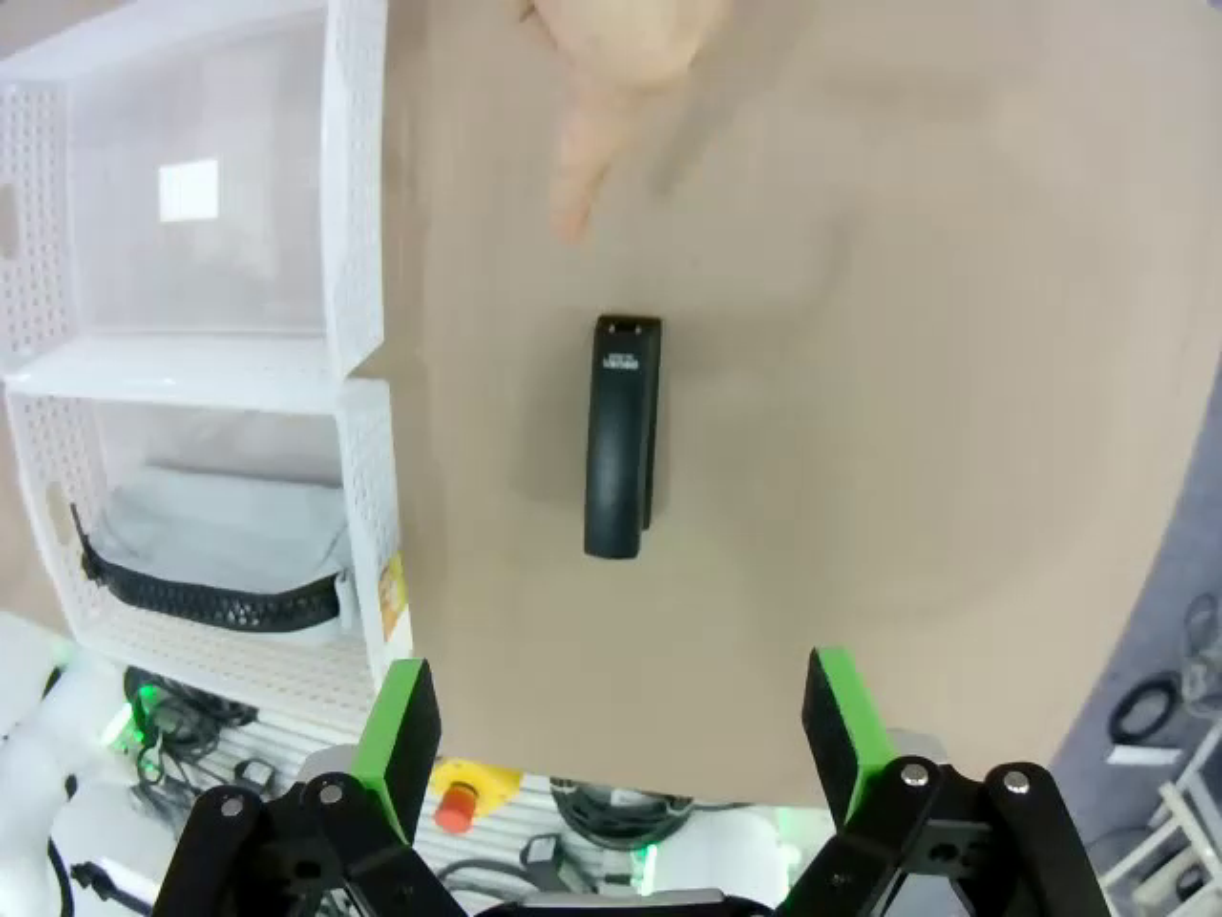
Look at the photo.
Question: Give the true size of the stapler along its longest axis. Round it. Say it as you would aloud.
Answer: twelve centimetres

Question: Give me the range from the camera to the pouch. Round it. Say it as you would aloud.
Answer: thirty-eight centimetres

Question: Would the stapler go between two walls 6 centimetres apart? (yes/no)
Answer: yes

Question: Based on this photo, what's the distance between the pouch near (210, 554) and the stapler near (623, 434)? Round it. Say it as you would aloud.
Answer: twenty-seven centimetres

